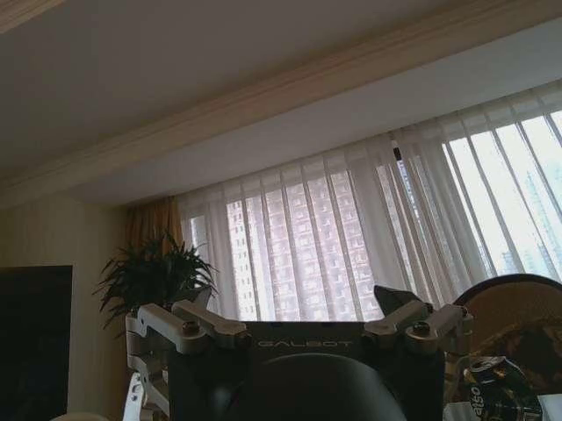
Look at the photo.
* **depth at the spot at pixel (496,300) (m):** 1.669
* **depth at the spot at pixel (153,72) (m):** 1.930
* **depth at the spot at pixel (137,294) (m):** 2.116
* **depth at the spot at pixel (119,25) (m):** 1.617
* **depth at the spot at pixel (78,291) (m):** 2.558
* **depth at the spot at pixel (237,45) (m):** 1.851
